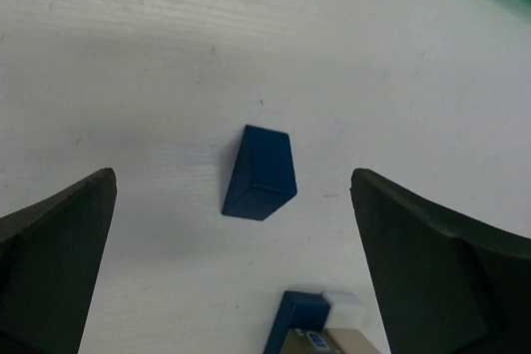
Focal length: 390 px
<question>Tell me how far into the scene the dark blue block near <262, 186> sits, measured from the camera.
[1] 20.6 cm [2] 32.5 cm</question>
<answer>1</answer>
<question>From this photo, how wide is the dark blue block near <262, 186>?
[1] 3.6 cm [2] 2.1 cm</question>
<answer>1</answer>
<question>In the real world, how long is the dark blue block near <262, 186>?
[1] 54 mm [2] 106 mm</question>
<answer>1</answer>
